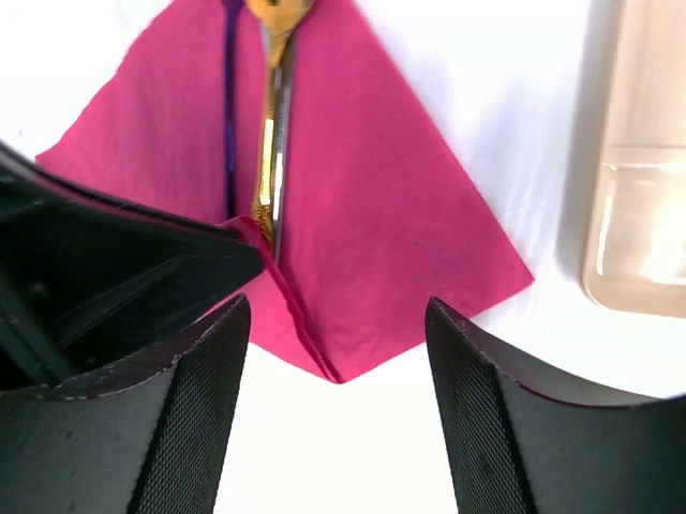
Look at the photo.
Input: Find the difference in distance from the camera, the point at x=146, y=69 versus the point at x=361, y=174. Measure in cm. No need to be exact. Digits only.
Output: 3
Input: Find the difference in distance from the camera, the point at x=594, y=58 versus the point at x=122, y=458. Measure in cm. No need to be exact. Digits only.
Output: 8
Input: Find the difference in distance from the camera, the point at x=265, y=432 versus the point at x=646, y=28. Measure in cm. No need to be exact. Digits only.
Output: 10
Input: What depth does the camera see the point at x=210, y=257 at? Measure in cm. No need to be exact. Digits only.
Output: 16
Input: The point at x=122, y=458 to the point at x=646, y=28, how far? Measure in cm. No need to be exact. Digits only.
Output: 18
